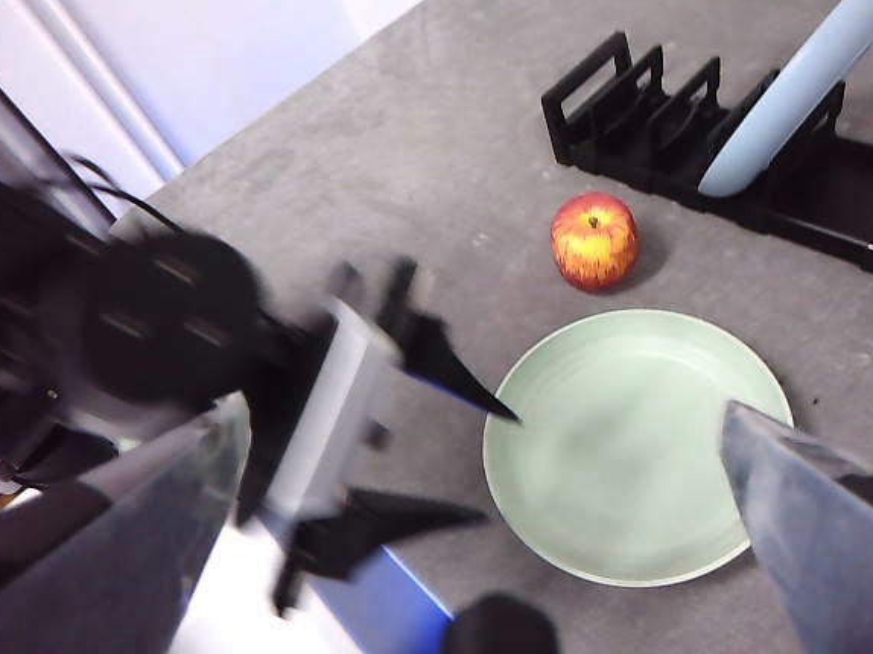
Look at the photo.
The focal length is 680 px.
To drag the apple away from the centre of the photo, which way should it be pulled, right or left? right
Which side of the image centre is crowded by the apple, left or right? right
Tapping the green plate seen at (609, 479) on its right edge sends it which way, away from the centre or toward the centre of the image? toward the centre
